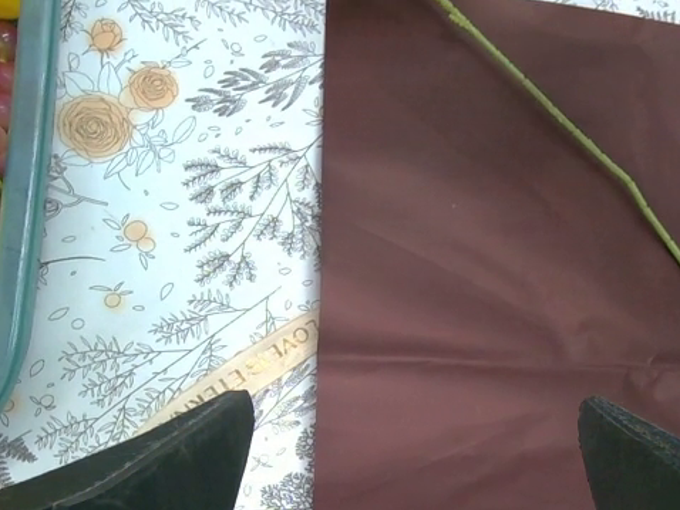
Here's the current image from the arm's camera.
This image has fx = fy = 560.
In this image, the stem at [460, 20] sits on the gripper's right.
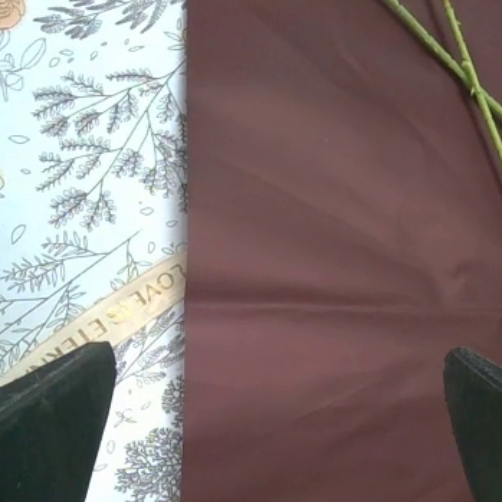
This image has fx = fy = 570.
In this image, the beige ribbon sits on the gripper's left.
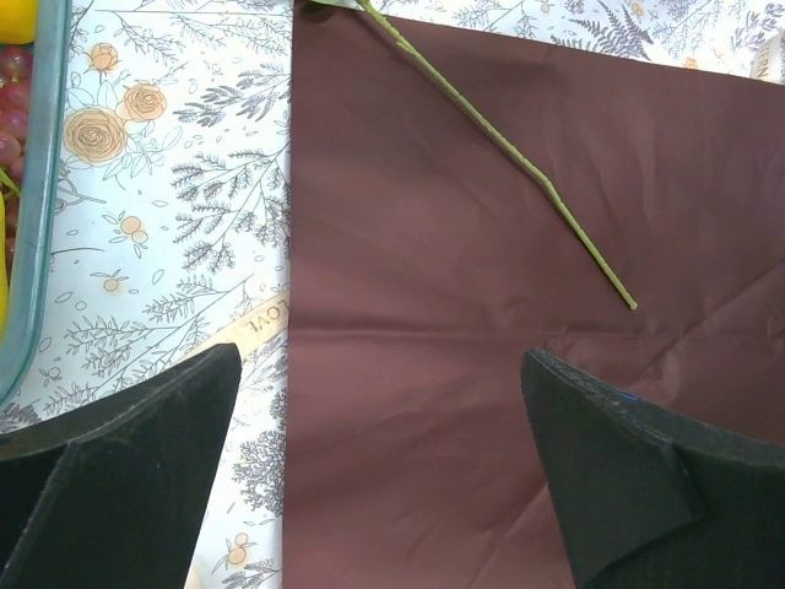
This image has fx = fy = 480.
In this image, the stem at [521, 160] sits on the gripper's right.
